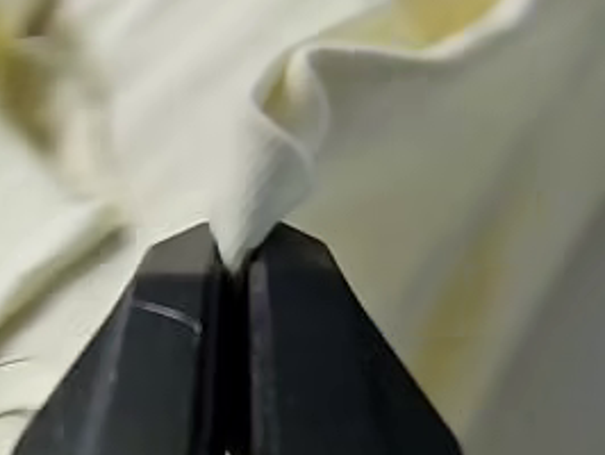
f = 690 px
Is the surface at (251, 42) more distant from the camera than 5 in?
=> Yes.
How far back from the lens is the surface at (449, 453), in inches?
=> 2.5 in, roughly.
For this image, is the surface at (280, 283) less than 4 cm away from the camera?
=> No.
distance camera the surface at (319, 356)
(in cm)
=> 6.8 cm, roughly.
